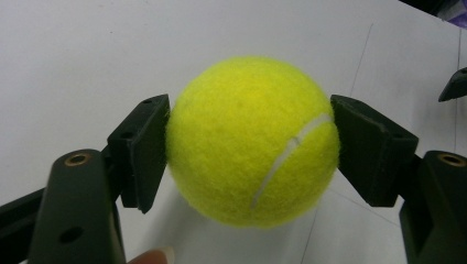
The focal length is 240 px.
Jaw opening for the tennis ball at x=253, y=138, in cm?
6.7 centimeters
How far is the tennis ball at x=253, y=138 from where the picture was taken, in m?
0.079 meters
